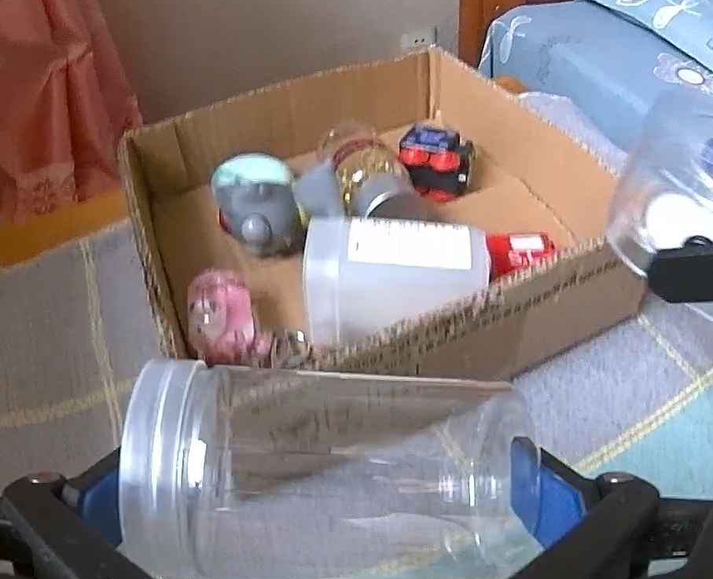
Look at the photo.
Can you tell if the cardboard box seen at (497, 328) is more than 18 in away from the camera?
no
Guess how far the bed seen at (26, 360) is from the lens. Reply in plain English.
Maybe 12.4 in.
Which is farther out, the spot at pixel (498, 53) or the spot at pixel (579, 397)? Reply in plain English.
Farther: the spot at pixel (498, 53)
distance from camera to the spot at pixel (222, 562)? Reply in plain English.
About 4.3 in from the camera.
Find the difference in distance from the camera, the spot at pixel (9, 214) versus the spot at pixel (425, 478). Reply in plain English.
Approximately 22.3 in.
